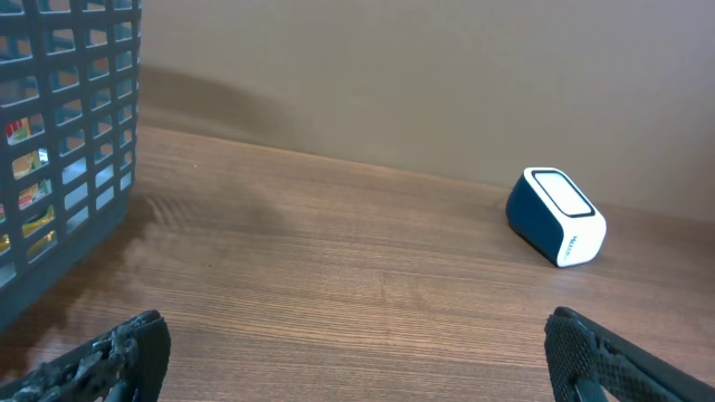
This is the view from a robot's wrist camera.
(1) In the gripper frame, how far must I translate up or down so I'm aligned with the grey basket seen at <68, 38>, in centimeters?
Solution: 6.5 cm up
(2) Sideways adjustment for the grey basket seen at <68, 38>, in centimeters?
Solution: 19.7 cm to the left
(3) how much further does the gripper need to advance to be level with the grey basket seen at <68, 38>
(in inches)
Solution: ~7.7 in
